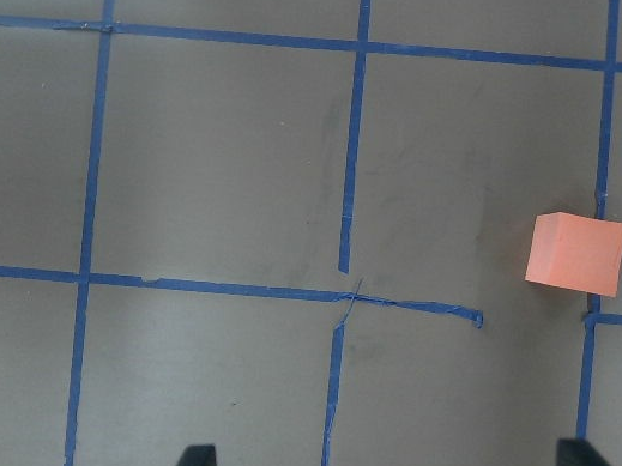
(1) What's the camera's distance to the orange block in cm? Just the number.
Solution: 46.3
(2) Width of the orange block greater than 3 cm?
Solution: Yes.
